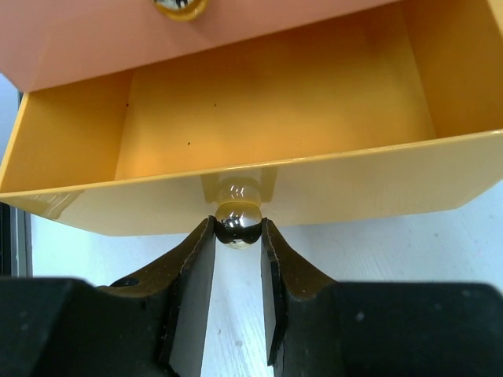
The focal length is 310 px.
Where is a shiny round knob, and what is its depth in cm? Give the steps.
Pixel: (238, 228)
Edge pixels: (238, 202), (238, 248)
Size in the image = 248 − 202 = 46 px
Physical size ≈ 2.2 cm
Depth = focal length × physical size / size in the image = 310 × 2.2 / 46 = 14.8 cm
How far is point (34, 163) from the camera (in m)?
0.157
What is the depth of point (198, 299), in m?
0.093
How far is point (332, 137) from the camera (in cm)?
19.3
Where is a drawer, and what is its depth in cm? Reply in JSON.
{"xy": [364, 114], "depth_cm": 18.9}
